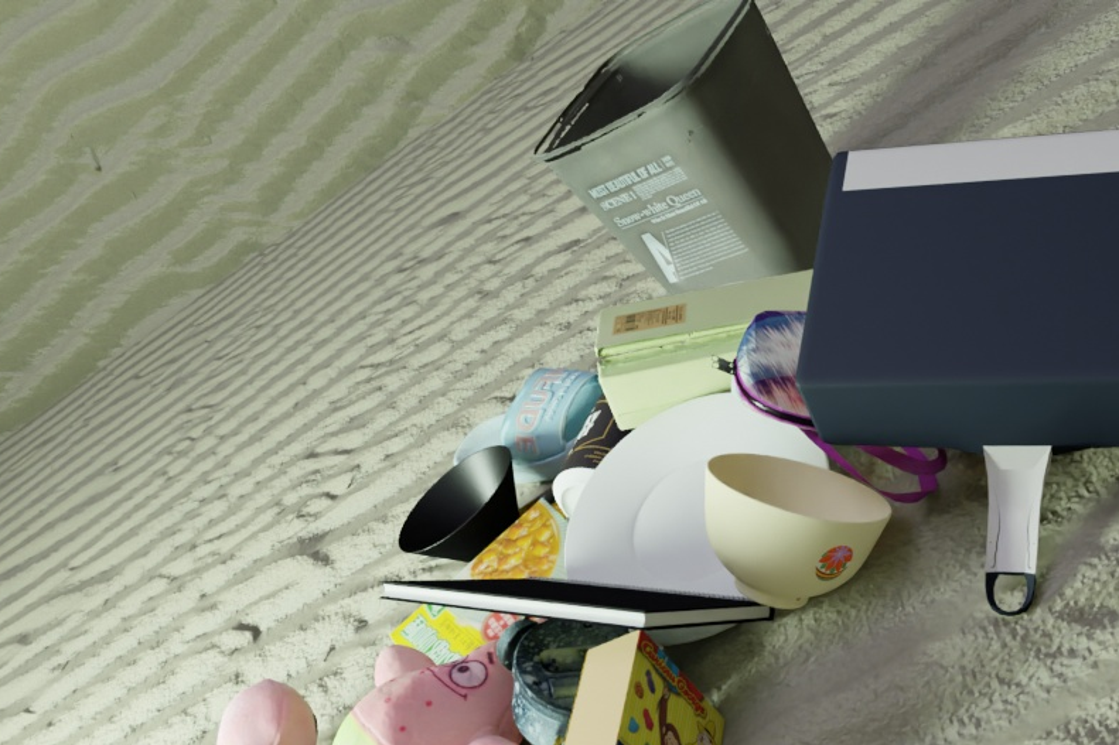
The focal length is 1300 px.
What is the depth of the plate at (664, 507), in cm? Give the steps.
Endpoints: (590, 469), (828, 468)
Real size ≈ 17.0 cm
Size in pixels = √((828 - 590)² + (469 - 468)²) = 238 px
Depth = focal length · real size / size in pixels = 1300 · 17.0 / 238 = 92.9 cm
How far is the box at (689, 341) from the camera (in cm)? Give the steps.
Endpoints: (595, 353), (806, 309)
Real size ≈ 16.4 cm
Size in pixels = √((806 - 595)² + (353 - 309)²) = 216 px
Depth = focal length · real size / size in pixels = 1300 · 16.4 / 216 = 98.7 cm
